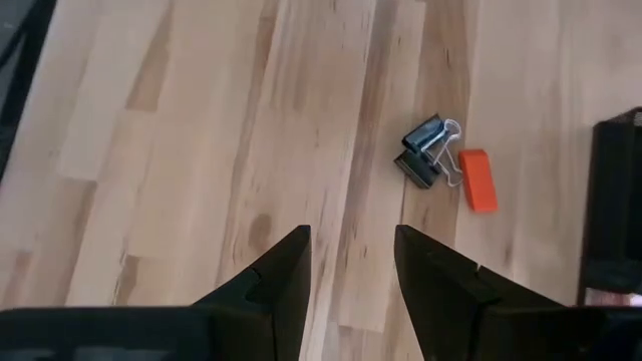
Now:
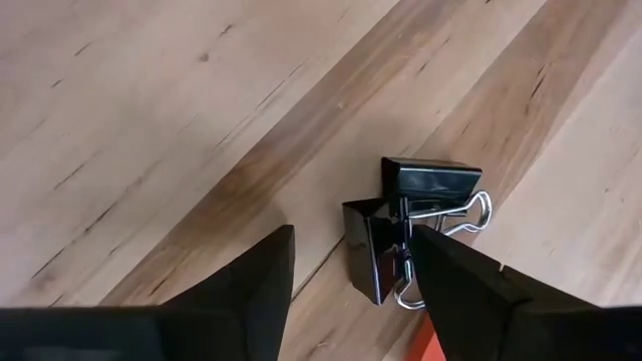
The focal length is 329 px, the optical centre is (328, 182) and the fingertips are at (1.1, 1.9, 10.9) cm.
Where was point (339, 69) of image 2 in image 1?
[362, 114]
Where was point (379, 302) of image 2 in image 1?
[431, 185]
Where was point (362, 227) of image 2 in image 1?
[404, 165]
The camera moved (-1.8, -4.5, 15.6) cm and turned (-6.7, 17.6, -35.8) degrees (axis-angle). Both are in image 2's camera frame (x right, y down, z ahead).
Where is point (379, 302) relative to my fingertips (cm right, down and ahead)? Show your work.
Same point in image 1: (431, 185)
Lens distortion: small
With the camera's turn undone = (431, 185) rotated by (6.7, -17.6, 35.8) degrees = (324, 176)
Disparity in y = 176 - 302 = -126 px
Pixels from centre = 176 - 182 = -6 px
Depth = (focal length * move down - pixels from centre * move ahead) / disparity = (329 * (-4.5) - (-6) * 15.6) / (-126) = (-1480.5 - (-93.6)) / (-126) = -1386.9 / (-126) = 11.0 cm
Right of the camera = (x - centre x) * depth / focal length = (379 - 328) * 11.0 / 329 = 1.7 cm
Down from the camera = (y - centre y) * depth / focal length = (302 - 182) * 11.0 / 329 = 4.0 cm
Offset = (right, down, depth) - fingertips = (1.7, 4.0, 11.0) - (1.1, 1.9, 10.9) = (0.6, 2.1, 0.1) cm
Between the fingers? no
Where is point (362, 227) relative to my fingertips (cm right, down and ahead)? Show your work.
Same point in image 1: (404, 165)
Lens distortion: small
With the camera's turn undone = (404, 165) rotated by (6.7, -17.6, 35.8) degrees = (315, 146)
Disparity in y = 146 - 227 = -81 px
Pixels from centre = 146 - 182 = -36 px
Depth = (focal length * move down - pixels from centre * move ahead) / disparity = (329 * (-4.5) - (-36) * 15.6) / (-81) = (-1480.5 - (-561.6)) / (-81) = -918.9 / (-81) = 11.3 cm
Right of the camera = (x - centre x) * depth / focal length = (362 - 328) * 11.3 / 329 = 1.2 cm
Down from the camera = (y - centre y) * depth / focal length = (227 - 182) * 11.3 / 329 = 1.5 cm
Offset = (right, down, depth) - fingertips = (1.2, 1.5, 11.3) - (1.1, 1.9, 10.9) = (0.1, -0.4, 0.4) cm
Between the fingers? yes
